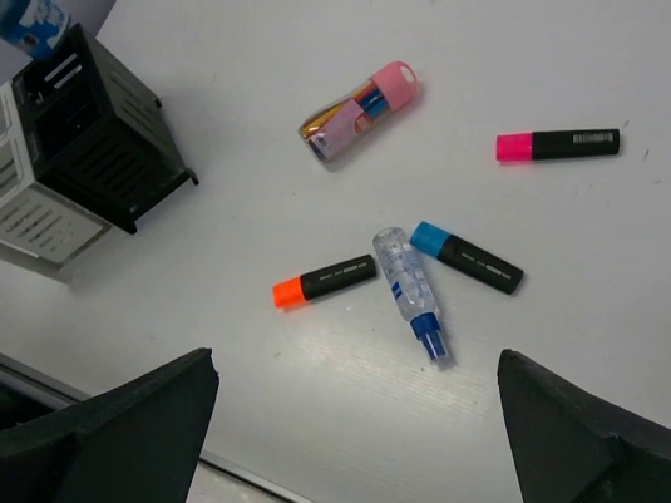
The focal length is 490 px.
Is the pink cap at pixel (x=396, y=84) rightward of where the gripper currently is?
Yes.

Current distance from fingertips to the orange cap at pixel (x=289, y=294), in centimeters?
33.8 centimetres.

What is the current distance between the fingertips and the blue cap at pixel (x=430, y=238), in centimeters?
30.7 centimetres.

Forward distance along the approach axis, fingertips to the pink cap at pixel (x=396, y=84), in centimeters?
40.4 centimetres.

